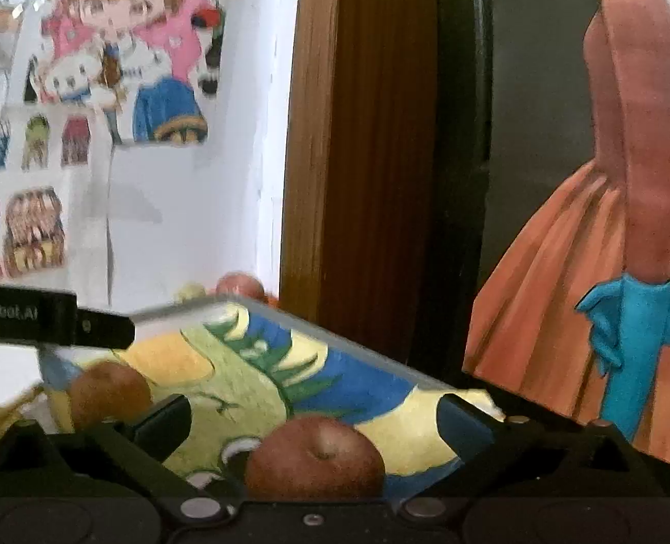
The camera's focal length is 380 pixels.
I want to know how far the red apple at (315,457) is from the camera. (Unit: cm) 16.8
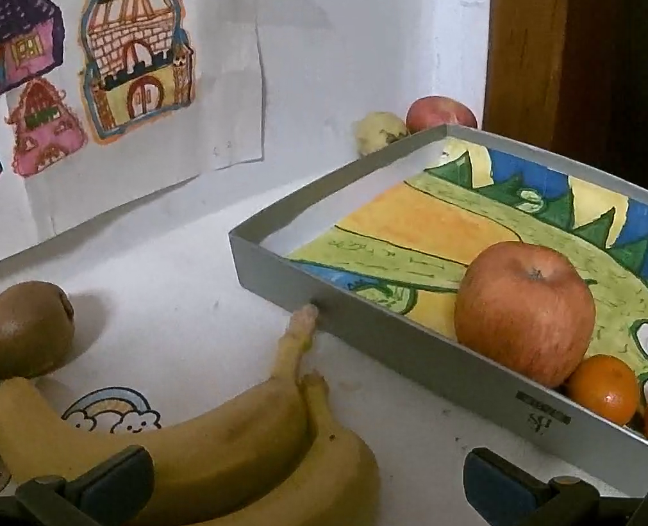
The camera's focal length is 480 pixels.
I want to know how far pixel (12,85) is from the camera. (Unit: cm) 22.3
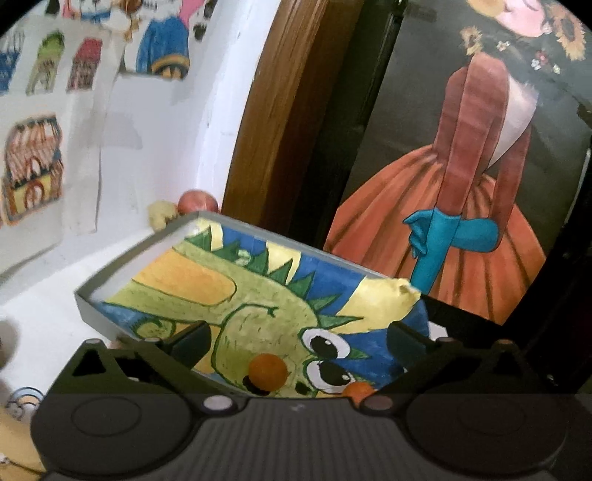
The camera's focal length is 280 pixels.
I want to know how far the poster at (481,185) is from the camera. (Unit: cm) 52.0
